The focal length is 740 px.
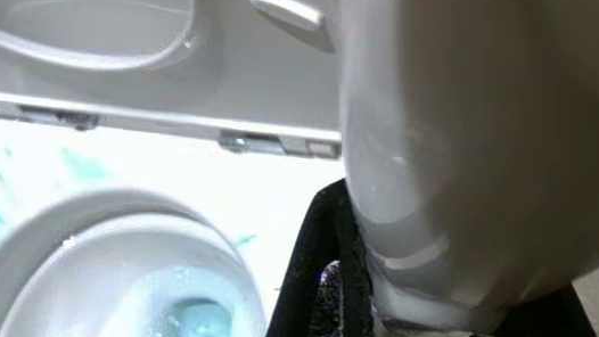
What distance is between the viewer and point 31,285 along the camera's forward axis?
2.326 ft

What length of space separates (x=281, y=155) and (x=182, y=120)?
8.2 cm

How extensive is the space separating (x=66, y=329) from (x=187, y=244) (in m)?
0.160

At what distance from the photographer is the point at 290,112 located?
544 millimetres

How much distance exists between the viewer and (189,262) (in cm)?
73.2

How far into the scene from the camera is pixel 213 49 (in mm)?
495

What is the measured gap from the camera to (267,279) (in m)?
0.576

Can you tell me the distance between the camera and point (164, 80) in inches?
21.55

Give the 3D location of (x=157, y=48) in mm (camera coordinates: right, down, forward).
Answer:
(-95, -81, 519)

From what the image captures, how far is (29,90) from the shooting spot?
2.033 ft

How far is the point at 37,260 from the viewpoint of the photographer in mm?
700

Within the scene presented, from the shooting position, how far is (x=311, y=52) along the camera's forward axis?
1.549 ft

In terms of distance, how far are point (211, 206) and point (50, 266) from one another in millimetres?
206

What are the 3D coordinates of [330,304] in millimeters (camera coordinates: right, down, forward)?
(5, 19, 104)

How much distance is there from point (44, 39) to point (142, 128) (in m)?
0.118

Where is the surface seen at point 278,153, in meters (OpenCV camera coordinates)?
(-0.016, -0.012, 0.603)
